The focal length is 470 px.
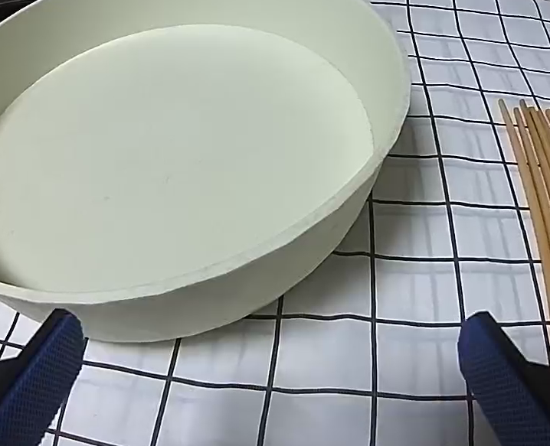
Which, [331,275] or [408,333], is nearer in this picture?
[408,333]

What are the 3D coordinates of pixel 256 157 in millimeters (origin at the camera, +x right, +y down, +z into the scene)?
(-10, -36, 259)

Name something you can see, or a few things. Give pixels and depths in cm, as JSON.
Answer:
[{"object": "basin", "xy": [157, 143], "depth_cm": 26.9}]

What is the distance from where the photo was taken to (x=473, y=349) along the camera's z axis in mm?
104

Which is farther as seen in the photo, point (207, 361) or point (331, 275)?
point (331, 275)

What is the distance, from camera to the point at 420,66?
345 mm

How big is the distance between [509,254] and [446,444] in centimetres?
11.4

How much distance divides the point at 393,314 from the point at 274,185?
91mm

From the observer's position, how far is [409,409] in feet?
0.627

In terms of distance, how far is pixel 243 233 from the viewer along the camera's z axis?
0.229 metres

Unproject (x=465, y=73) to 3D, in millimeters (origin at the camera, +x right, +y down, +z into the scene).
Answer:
(154, -118, 341)

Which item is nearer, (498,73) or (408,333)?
(408,333)

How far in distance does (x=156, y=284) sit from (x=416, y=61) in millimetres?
293

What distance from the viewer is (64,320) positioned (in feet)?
0.329

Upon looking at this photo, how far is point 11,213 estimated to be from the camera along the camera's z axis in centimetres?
24.0

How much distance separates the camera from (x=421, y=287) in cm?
23.2

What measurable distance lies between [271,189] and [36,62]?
0.711 ft

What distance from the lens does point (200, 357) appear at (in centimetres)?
21.1
